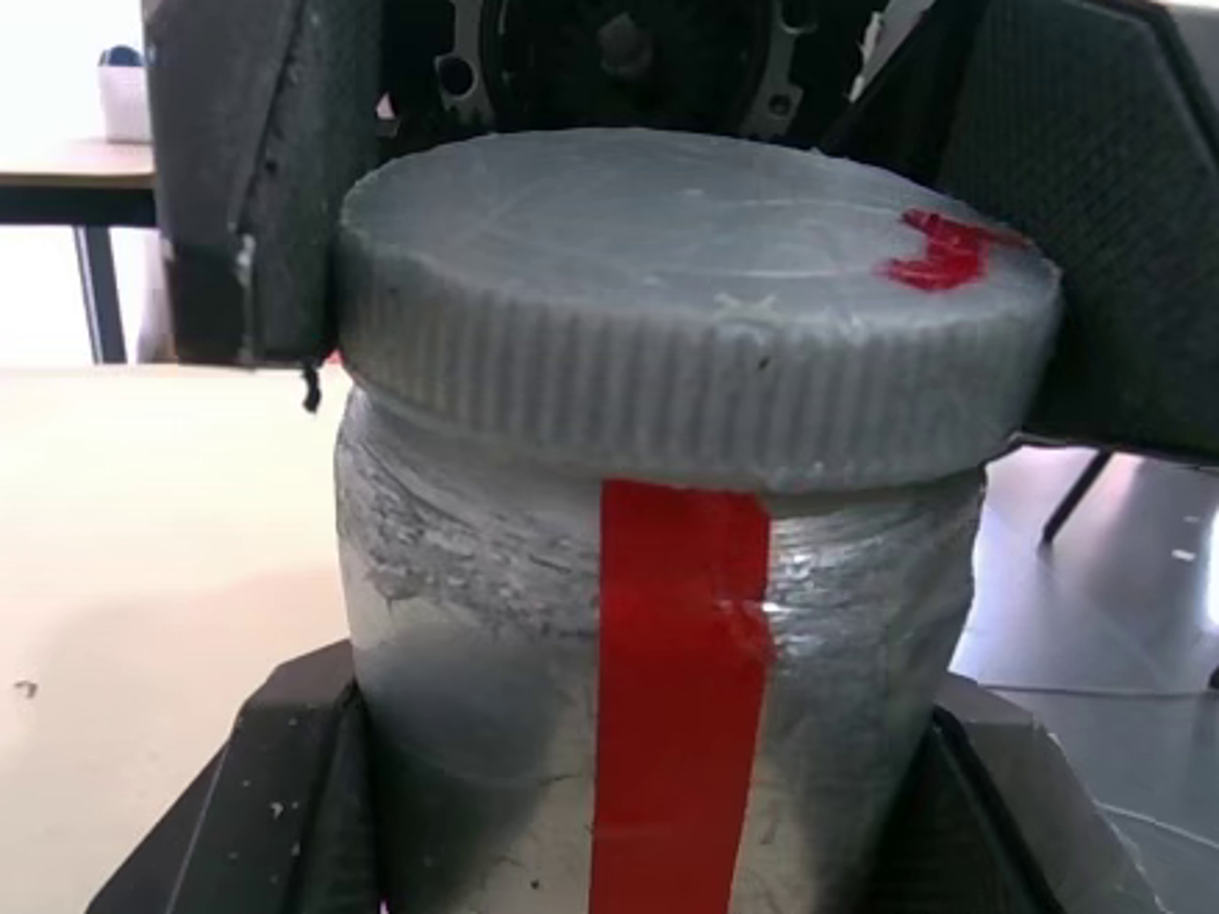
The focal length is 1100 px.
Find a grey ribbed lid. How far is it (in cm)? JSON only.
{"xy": [640, 306], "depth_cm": 5.7}
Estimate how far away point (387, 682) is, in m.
0.073
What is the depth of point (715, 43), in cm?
9.6
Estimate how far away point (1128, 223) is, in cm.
6.2
